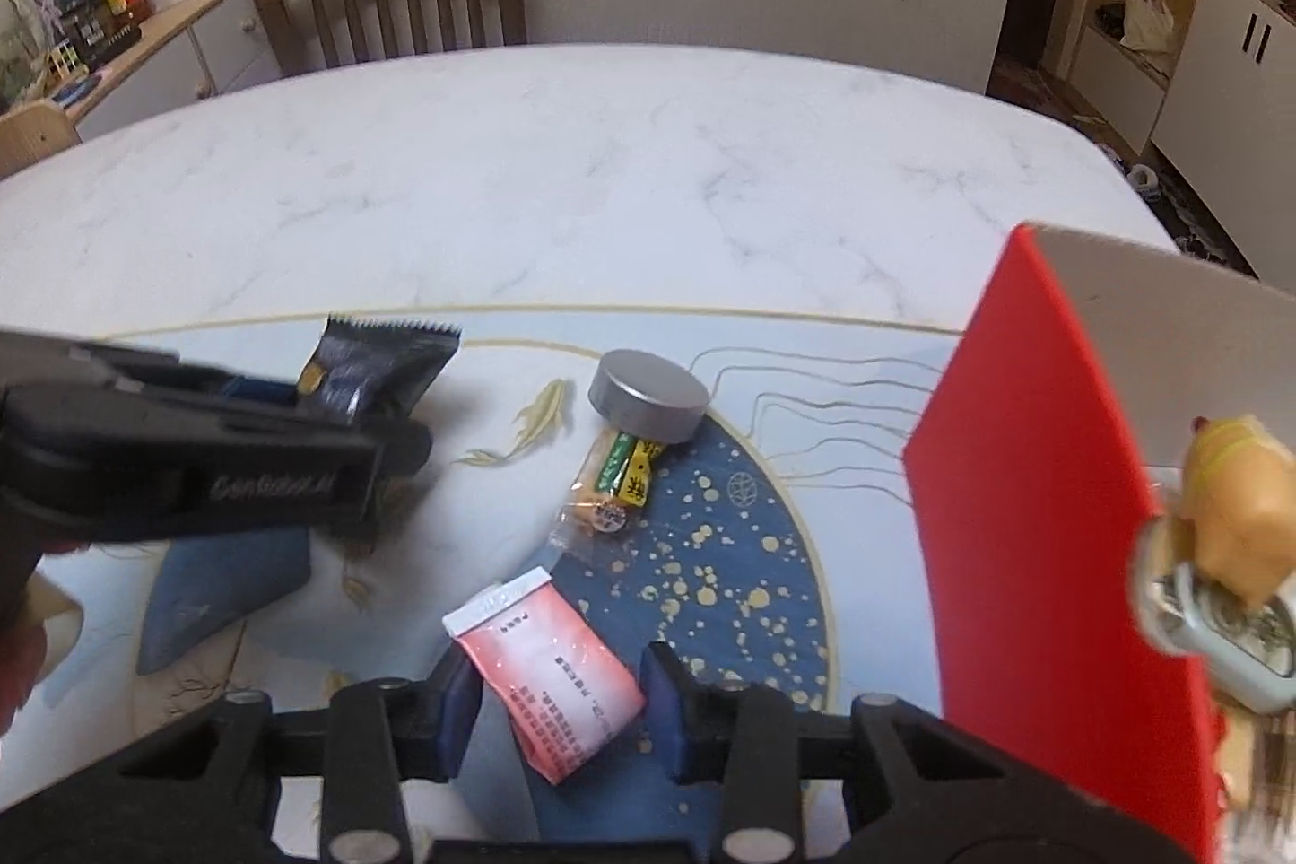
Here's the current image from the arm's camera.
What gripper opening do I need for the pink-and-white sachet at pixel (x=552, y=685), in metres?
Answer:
0.024 m
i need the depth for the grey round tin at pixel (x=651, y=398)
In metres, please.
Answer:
0.216 m
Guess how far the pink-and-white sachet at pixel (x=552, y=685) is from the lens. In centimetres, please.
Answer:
13.1 cm
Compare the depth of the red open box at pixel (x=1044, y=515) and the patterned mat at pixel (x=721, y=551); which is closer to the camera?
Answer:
The red open box
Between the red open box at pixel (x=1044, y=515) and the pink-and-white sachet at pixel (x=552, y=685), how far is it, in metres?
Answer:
0.123 m
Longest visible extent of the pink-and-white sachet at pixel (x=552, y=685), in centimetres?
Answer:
4.2 cm
